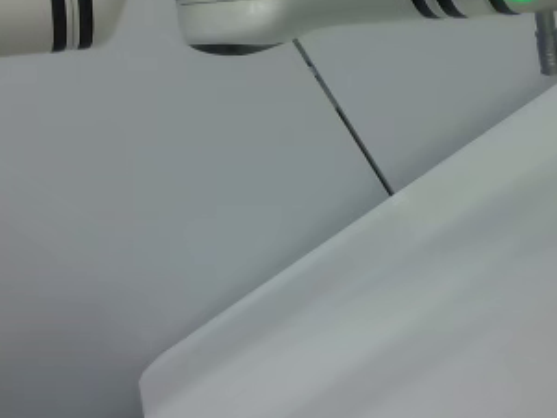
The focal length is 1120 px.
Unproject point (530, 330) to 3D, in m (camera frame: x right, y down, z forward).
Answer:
(0.124, 0.060, 0.552)

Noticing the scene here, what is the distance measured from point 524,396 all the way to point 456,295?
0.14m

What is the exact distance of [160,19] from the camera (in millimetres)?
829

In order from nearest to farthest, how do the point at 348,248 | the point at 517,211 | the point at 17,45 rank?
the point at 17,45, the point at 517,211, the point at 348,248

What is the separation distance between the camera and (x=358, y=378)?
620 mm

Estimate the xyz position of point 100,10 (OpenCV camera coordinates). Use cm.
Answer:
(-8.0, -8.9, 50.3)

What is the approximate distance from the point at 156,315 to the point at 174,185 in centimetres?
9.8

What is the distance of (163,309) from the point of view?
2.816 ft

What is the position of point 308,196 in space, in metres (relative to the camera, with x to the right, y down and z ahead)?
(0.023, -0.009, 0.878)

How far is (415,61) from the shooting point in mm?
878

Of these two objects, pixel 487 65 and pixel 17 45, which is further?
pixel 487 65

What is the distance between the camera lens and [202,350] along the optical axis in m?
0.81

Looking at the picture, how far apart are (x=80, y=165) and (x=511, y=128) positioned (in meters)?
0.32

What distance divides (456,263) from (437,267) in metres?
0.01

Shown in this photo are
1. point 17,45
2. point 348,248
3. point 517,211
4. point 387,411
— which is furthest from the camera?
point 348,248

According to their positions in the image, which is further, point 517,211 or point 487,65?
point 487,65

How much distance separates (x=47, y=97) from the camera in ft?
2.68

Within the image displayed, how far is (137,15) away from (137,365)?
26.1 cm

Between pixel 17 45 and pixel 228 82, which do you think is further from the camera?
pixel 228 82

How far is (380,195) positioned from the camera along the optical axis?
0.90 m

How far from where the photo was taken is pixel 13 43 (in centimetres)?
49.7

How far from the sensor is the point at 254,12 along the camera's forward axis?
1.700 ft

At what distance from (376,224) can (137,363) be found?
206 millimetres
